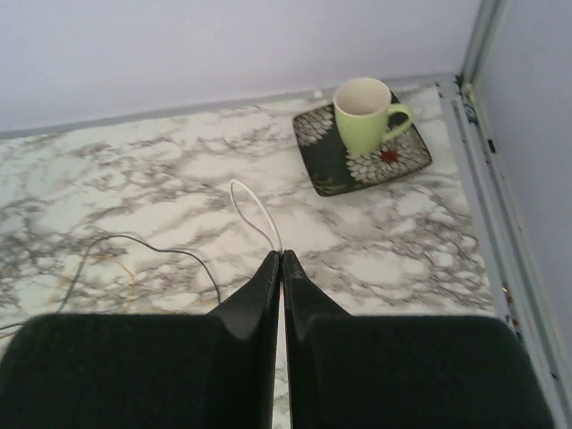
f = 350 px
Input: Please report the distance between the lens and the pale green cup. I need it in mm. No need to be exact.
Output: About 554 mm
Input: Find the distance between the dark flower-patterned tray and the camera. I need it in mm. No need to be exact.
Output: About 586 mm
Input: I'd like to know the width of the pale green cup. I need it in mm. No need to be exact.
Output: About 91 mm
